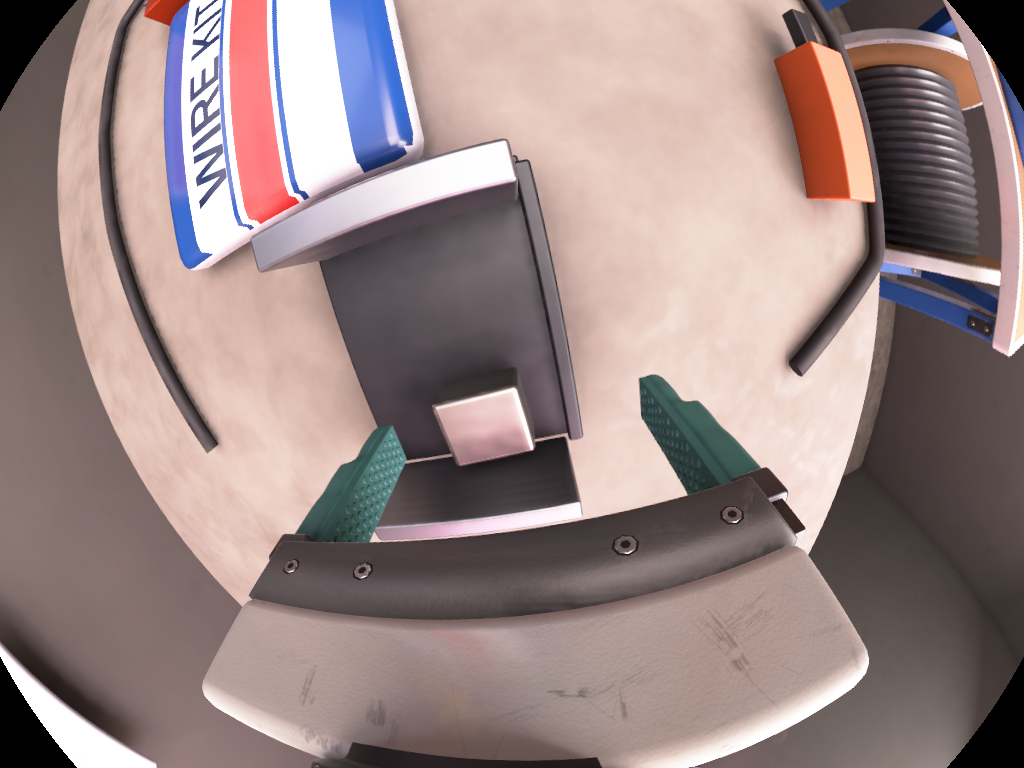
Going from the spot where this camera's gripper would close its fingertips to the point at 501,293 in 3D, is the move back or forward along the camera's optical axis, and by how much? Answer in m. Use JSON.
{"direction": "forward", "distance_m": 0.024}

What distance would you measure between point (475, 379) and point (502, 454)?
43mm

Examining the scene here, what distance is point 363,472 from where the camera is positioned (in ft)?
0.393

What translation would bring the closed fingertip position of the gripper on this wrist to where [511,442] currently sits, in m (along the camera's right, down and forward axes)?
(-0.002, 0.013, 0.027)

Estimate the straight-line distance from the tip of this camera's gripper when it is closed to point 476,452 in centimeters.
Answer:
4.1

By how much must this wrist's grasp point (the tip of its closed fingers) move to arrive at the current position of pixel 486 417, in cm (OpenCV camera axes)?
(-1.4, 0.0, 2.1)

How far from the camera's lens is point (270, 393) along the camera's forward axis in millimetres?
225

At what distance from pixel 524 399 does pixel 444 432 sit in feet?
0.149

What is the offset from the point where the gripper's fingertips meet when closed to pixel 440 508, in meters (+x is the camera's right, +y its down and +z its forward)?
(-0.038, 0.048, 0.018)

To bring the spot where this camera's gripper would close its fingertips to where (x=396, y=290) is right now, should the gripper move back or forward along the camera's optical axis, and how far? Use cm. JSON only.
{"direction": "forward", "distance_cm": 2.3}

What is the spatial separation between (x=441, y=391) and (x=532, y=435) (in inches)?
2.12

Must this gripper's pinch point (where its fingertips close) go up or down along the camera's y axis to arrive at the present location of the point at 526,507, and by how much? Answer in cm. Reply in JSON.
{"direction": "down", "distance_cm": 4.2}

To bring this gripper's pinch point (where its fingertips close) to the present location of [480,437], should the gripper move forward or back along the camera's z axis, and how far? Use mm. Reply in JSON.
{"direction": "forward", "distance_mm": 26}

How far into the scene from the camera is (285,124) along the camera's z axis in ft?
0.403

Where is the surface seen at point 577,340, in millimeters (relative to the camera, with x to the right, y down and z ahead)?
(40, -26, 208)

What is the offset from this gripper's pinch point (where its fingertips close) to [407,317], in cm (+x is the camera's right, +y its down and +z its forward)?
(-5.8, -5.3, 2.9)

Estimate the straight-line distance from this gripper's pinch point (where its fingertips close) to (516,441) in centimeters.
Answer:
2.9

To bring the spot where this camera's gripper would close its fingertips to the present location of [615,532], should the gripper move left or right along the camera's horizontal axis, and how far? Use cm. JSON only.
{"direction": "right", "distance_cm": 1.7}

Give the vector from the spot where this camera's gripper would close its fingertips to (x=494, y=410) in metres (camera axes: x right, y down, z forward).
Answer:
(-0.010, -0.004, 0.019)

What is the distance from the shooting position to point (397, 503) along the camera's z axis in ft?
0.591
